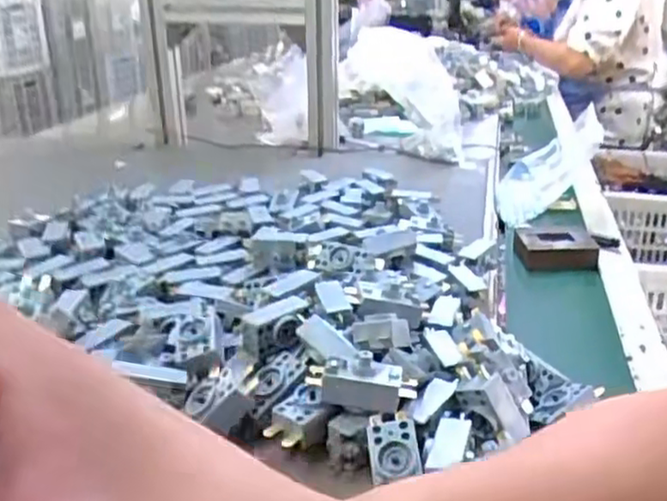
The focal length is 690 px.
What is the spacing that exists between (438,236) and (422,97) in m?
0.395

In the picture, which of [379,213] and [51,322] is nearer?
[51,322]

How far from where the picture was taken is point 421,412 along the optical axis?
411 millimetres

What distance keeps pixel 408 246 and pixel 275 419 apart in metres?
0.221

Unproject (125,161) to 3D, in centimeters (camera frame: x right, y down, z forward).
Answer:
(-28.9, -12.5, 97.6)

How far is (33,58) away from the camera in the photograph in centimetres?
233.1

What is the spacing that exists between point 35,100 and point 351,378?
2301 millimetres

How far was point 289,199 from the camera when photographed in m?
0.744

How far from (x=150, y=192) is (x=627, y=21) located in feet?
4.349

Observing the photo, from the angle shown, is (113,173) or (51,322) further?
(113,173)

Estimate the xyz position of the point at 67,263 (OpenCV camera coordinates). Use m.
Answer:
(-0.235, 0.011, 0.625)

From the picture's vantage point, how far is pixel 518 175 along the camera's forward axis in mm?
882

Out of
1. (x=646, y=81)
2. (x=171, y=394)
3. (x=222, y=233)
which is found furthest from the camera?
(x=646, y=81)

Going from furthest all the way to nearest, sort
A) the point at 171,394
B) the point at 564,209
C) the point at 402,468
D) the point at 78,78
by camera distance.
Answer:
the point at 78,78 → the point at 564,209 → the point at 171,394 → the point at 402,468

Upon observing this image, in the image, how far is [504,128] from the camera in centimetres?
126.8

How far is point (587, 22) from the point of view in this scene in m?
1.563

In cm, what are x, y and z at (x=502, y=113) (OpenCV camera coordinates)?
(32.2, -26.0, 128.8)

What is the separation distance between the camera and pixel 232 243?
2.110 ft

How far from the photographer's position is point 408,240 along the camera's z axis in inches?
23.35

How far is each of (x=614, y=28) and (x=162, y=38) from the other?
3.617 ft

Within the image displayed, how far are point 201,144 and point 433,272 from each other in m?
0.547

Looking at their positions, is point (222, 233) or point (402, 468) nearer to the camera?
point (402, 468)

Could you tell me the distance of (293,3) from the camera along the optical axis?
0.903 meters
